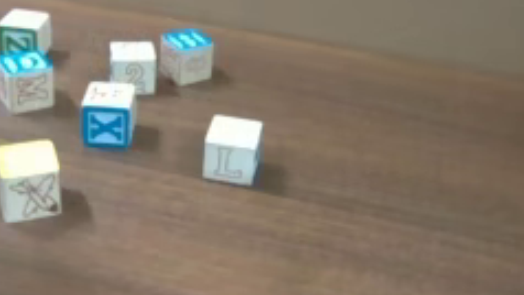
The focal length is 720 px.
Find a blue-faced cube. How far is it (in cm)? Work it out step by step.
Location: (111, 97)
Edge pixels: (108, 82), (108, 148)
Apparent size = 148 - 82 = 66 px
Real size ≈ 4.2 cm
Depth = focal length · real size / apparent size = 720 · 4.2 / 66 = 45.8 cm
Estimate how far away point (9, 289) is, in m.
0.333
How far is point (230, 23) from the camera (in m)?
0.648
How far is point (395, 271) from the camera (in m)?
0.377
